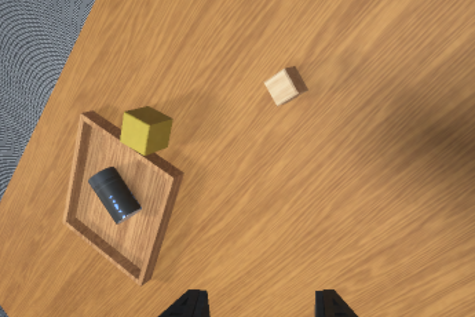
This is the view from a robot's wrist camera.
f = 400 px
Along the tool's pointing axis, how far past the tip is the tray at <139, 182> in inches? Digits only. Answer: 12.1
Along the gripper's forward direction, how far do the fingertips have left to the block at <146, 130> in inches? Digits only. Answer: 10.6
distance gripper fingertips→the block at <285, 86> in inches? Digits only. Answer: 8.8
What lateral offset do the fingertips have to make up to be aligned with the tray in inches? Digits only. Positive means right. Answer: -6.8
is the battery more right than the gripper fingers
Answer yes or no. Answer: no
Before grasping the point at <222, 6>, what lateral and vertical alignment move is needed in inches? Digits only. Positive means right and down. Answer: (-2.2, -2.5)
